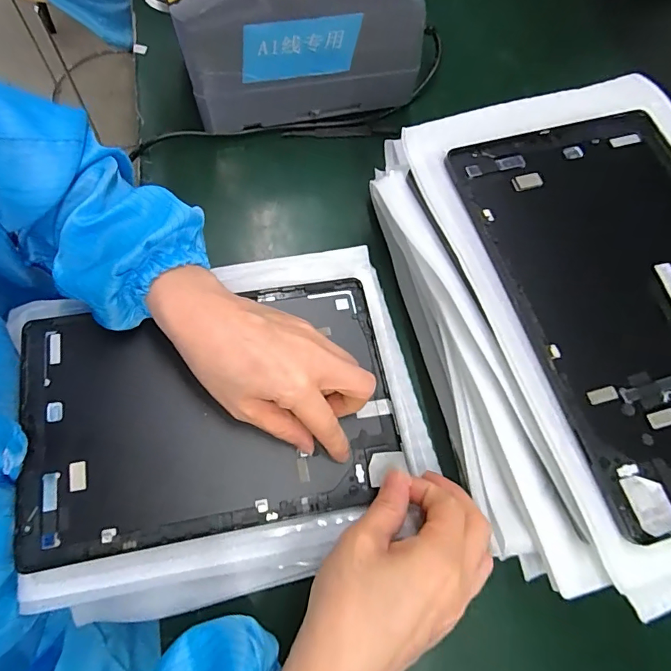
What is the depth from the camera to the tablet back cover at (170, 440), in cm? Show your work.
Edges: (16, 494), (394, 418)
Actual span parallel to the image plane ~ 26.3 cm
Apparent span = sqrt((394 - 16)**2 + (494 - 418)**2) = 386 px
Focal length ~ 440 px
Distance from the camera = focal length * actual span / apparent span = 440 * 26.3 / 386 = 30.0 cm
